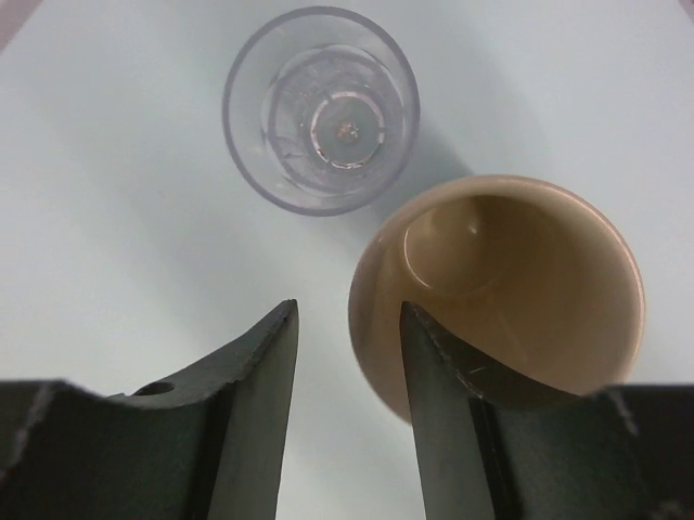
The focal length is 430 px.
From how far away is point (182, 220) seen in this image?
285mm

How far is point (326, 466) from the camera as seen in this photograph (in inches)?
12.33

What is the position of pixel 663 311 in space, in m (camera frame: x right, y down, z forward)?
(0.192, 0.030, 0.259)

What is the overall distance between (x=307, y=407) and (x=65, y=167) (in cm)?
23.7

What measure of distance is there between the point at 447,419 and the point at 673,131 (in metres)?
0.250

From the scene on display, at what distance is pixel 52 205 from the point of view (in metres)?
0.294

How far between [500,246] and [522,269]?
0.068 ft

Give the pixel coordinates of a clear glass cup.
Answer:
[321,108]

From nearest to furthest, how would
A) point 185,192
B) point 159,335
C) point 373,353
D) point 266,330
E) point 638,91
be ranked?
point 266,330, point 373,353, point 638,91, point 185,192, point 159,335

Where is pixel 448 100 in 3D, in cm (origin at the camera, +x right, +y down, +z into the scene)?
(5.7, -9.6, 24.8)

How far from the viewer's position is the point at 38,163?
289 millimetres

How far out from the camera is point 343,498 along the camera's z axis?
318 millimetres

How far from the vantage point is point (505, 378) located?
0.267 feet

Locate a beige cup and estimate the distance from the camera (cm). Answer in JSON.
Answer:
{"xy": [510, 282], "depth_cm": 22.4}

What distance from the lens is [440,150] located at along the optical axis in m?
0.255

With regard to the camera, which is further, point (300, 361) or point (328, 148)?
point (300, 361)

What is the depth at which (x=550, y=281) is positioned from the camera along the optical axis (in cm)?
18.6

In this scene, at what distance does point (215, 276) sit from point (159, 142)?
0.312 feet

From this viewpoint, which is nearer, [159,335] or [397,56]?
[397,56]
